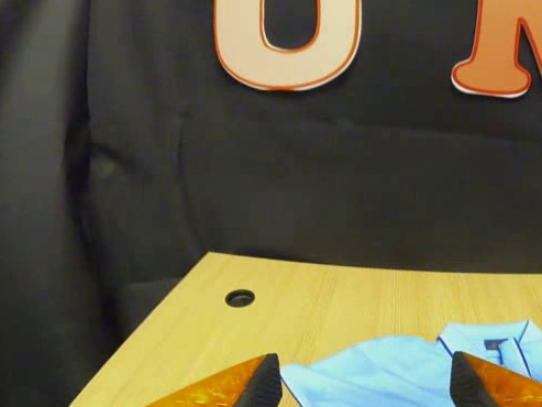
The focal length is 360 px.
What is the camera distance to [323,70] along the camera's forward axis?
0.531 meters

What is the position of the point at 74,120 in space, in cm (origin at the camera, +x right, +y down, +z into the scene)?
(-44.5, -19.9, 66.8)

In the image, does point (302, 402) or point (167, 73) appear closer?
point (302, 402)

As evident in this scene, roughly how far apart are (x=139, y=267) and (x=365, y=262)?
0.534m

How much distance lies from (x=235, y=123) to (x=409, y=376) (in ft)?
1.848

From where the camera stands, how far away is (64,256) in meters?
0.662

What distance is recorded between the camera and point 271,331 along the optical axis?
55.3 centimetres

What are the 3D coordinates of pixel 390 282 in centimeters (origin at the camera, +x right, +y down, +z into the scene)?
(22.7, 17.5, 63.5)

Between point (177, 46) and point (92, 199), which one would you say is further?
point (92, 199)

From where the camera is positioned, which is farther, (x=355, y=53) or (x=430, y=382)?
(x=355, y=53)

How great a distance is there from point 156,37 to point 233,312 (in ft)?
2.076

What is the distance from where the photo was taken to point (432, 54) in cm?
44.6

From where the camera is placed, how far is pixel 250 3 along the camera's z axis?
529mm

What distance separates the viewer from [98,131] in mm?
724

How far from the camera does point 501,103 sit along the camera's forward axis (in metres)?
0.434

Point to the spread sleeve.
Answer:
(331, 394)

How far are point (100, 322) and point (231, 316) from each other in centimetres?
36.1

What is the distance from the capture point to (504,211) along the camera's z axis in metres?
0.514
